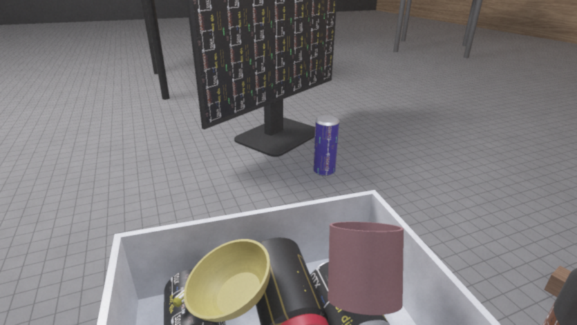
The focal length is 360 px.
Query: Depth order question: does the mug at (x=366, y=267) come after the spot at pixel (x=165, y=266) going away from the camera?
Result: nope
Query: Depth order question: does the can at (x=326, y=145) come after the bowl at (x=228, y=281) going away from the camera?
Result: yep
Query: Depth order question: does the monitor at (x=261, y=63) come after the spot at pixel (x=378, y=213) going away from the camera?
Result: yep
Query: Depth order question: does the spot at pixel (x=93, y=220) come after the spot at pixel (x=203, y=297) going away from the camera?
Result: yep
